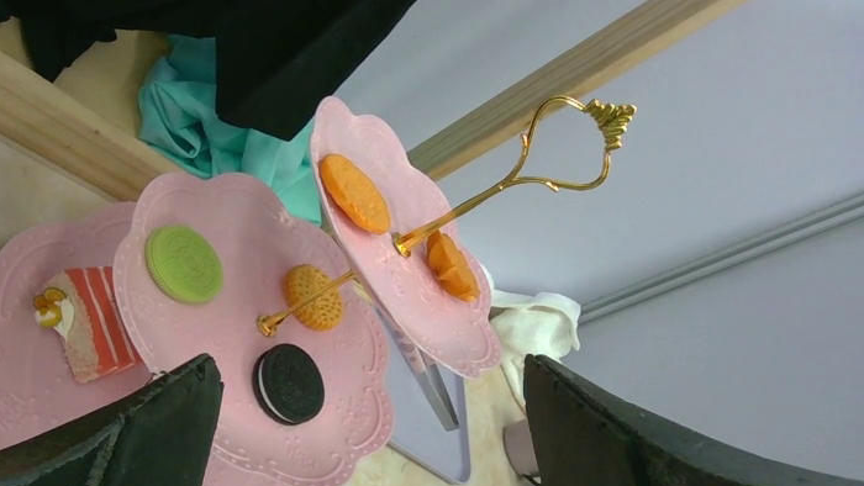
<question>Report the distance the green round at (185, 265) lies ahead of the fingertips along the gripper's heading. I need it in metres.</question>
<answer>0.110 m.</answer>
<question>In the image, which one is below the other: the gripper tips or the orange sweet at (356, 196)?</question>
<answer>The gripper tips.</answer>
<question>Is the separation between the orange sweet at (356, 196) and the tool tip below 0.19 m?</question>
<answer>Yes.</answer>
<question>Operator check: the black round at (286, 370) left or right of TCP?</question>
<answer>Left.</answer>
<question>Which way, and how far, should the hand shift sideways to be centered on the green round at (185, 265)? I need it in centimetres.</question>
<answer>9.7 cm to the left.</answer>
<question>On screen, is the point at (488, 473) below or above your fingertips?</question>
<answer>Below.</answer>
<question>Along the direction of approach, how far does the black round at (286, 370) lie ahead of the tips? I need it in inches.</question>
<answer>3.1 in.</answer>
